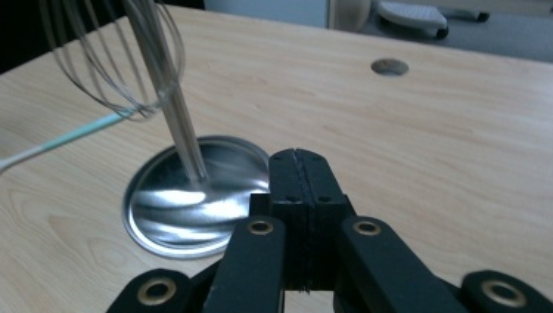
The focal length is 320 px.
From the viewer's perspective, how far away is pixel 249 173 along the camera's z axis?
303 millimetres

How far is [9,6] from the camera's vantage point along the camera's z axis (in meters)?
1.15

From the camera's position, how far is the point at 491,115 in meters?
0.35

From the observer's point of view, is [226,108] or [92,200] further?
[226,108]

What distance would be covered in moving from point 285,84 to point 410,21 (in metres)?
1.55

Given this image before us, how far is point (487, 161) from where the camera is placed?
11.96 inches

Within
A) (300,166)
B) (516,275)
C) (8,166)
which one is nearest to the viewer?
(300,166)

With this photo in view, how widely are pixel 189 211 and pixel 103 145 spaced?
0.523 ft

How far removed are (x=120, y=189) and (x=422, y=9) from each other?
1.85m

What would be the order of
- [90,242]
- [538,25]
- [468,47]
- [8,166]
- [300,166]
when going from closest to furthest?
[300,166] → [90,242] → [8,166] → [468,47] → [538,25]

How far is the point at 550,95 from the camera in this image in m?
0.37

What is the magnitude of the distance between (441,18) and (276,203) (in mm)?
1909

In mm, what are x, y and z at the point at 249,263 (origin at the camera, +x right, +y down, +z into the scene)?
(-5, 20, 59)

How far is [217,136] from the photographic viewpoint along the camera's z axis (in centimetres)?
35.0

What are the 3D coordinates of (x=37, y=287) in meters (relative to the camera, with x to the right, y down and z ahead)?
(-0.183, 0.100, 0.240)

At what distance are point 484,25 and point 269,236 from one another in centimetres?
211.8

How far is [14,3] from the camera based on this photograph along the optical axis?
1.16 metres

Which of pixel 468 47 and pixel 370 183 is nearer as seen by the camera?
pixel 370 183

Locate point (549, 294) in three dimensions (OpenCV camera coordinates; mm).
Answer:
(180, 91, 216)

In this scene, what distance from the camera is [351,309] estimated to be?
70 millimetres

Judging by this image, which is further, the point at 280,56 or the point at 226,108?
the point at 280,56

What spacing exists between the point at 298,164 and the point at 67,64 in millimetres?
565

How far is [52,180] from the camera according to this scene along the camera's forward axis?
1.054 ft
